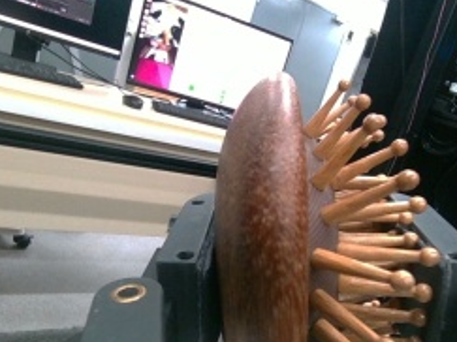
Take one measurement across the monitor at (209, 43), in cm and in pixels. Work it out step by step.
Real span: about 34.9 cm
Endpoints: (191, 100), (220, 13)
Apparent span = sqrt((220 - 191)^2 + (100 - 13)^2) = 92 px
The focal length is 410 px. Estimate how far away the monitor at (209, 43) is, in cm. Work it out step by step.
Depth = focal length * real span / apparent span = 410 * 34.9 / 92 = 155.5 cm
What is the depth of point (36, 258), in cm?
163.0
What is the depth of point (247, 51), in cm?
165.2
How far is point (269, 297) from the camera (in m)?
0.069
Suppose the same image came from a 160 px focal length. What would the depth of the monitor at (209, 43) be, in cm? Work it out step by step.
Depth = focal length * real span / apparent span = 160 * 34.9 / 92 = 60.7 cm
